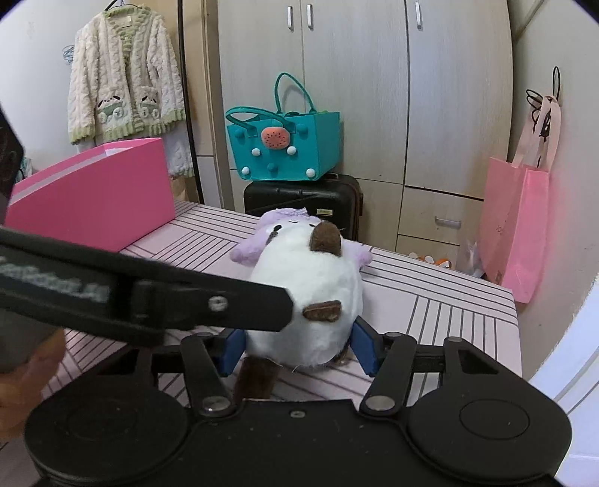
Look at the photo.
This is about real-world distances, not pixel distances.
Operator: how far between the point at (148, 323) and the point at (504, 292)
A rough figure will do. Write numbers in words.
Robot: Eleven inches.
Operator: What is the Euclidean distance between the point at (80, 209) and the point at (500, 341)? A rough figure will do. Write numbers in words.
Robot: Sixteen inches.
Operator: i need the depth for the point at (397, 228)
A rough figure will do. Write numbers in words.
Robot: Thirty-eight inches.
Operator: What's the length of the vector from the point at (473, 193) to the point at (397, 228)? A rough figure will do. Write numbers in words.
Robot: Twelve inches.
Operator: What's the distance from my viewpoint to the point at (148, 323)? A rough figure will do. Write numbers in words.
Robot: Two inches.
